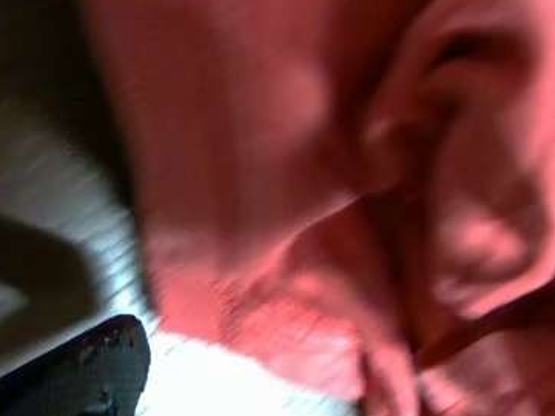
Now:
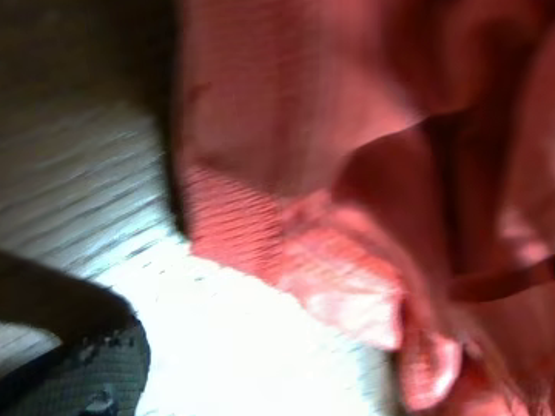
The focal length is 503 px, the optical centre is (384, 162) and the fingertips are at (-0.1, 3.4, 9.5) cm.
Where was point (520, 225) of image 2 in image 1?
[456, 289]
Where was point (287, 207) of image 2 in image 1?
[242, 284]
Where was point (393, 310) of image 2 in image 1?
[354, 362]
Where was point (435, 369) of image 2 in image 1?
[397, 414]
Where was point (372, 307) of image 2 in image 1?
[333, 361]
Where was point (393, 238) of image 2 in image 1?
[345, 299]
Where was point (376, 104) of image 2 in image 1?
[310, 194]
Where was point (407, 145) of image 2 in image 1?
[345, 221]
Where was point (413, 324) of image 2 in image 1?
[372, 375]
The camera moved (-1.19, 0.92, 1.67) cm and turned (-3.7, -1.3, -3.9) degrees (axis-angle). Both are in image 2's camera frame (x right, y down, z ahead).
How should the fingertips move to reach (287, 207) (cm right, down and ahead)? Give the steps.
In image 1: (242, 284)
Lens distortion: small
Corrected for the turn = (242, 284) rotated by (3.7, 1.3, 3.9) degrees = (249, 240)
Parallax in x = 249 - 287 = -38 px
Pixels from centre = 249 - 384 = -135 px
Depth = (focal length * move right - pixels from centre * move ahead) / parallax = (503 * (-1.19) - (-135) * 1.67) / (-38) = (-598.57 - (-225.45)) / (-38) = -373.12 / (-38) = 9.8 cm
Right of the camera = (x - centre x) * depth / focal length = (287 - 384) * 9.8 / 503 = -1.9 cm
Down from the camera = (y - centre y) * depth / focal length = (207 - 162) * 9.8 / 503 = 0.9 cm
Offset = (right, down, depth) - fingertips = (-1.9, 0.9, 9.8) - (-0.1, 3.4, 9.5) = (-1.8, -2.5, 0.3) cm
Would the fingertips close on that exact spot? no
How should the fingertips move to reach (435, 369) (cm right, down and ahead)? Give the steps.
In image 1: (397, 414)
Lens distortion: small
Corrected for the turn = (397, 414) rotated by (3.7, 1.3, 3.9) degrees = (392, 375)
Parallax in x = 392 - 435 = -43 px
Pixels from centre = 392 - 384 = 8 px
Depth = (focal length * move right - pixels from centre * move ahead) / parallax = (503 * (-1.19) - 8 * 1.67) / (-43) = (-598.57 - 13.36) / (-43) = -611.93 / (-43) = 14.2 cm
Right of the camera = (x - centre x) * depth / focal length = (435 - 384) * 14.2 / 503 = 1.4 cm
Down from the camera = (y - centre y) * depth / focal length = (369 - 162) * 14.2 / 503 = 5.8 cm
Offset = (right, down, depth) - fingertips = (1.4, 5.8, 14.2) - (-0.1, 3.4, 9.5) = (1.5, 2.4, 4.7) cm
Would the fingertips close on that exact spot? no
